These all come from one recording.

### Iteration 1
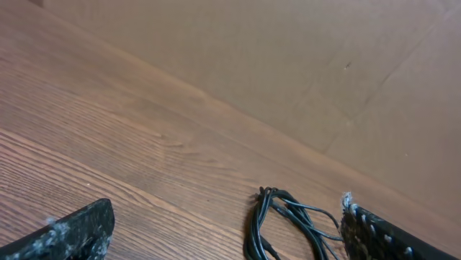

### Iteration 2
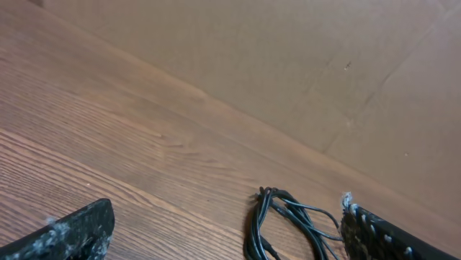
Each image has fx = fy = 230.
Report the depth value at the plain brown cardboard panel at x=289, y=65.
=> Its depth is about 56.2 cm.
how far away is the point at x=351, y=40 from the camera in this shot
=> Its depth is about 52.5 cm.
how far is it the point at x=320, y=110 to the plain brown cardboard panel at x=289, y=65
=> approx 14.5 cm
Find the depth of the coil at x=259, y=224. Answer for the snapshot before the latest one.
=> The camera is 31.1 cm from the coil at x=259, y=224.
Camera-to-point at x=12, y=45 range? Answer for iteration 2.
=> 39.1 cm or so.
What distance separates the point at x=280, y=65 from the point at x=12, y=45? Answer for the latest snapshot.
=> Best guess: 51.7 cm.
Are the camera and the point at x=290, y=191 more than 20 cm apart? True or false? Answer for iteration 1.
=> true
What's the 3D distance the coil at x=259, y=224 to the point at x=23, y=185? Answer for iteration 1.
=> I get 26.6 cm.
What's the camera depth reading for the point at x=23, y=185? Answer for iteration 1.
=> That's 22.8 cm.
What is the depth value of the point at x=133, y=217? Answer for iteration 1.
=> About 25.6 cm.
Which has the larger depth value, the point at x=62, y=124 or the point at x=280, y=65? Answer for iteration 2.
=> It's the point at x=280, y=65.
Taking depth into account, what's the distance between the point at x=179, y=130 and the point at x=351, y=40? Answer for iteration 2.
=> Best guess: 43.2 cm.
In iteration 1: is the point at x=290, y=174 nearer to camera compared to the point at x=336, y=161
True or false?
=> true
